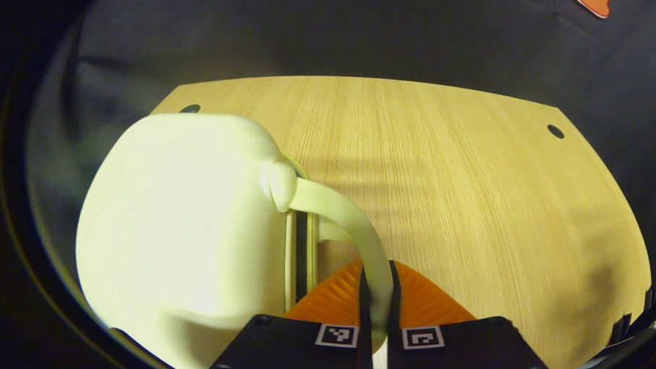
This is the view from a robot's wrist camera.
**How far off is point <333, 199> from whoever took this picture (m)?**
About 0.13 m.

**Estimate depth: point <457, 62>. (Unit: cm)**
35 cm.

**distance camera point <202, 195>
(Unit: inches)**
5 in, roughly.

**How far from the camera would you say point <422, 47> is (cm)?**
Depth: 34 cm.

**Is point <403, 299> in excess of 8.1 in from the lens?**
No

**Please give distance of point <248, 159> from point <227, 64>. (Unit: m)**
About 0.45 m apart.

